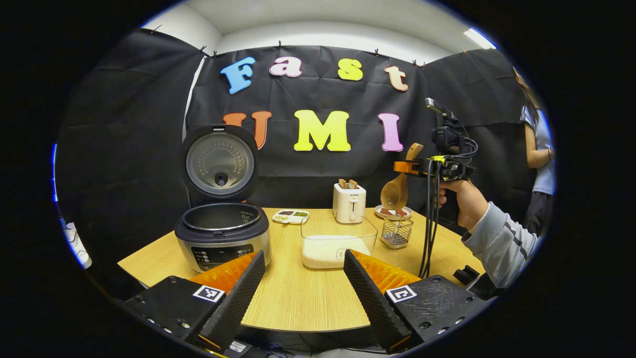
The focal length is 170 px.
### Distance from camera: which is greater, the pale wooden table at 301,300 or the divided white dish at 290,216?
The divided white dish.

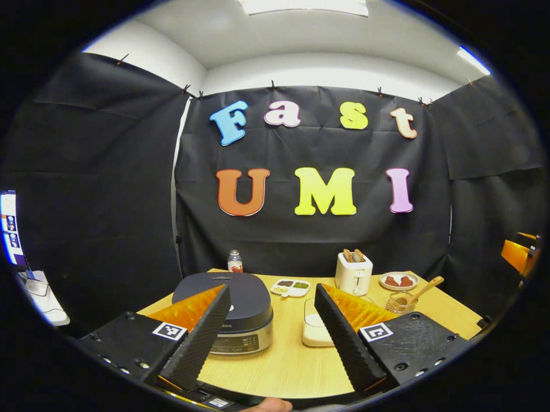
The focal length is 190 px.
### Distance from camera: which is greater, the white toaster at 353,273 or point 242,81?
Point 242,81.

